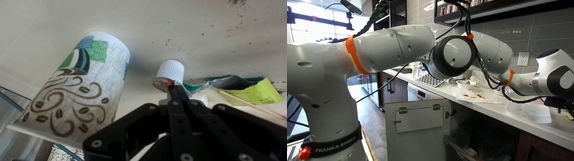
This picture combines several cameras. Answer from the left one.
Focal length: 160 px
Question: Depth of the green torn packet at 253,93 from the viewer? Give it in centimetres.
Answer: approx. 17.8 cm

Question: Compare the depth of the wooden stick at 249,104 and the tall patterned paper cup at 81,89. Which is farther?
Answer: the wooden stick

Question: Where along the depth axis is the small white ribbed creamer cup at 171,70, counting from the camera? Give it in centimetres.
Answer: approx. 17.7 cm

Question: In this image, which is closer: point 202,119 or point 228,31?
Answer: point 202,119

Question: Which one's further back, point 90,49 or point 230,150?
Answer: point 90,49

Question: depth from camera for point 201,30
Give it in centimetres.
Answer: approx. 14.1 cm

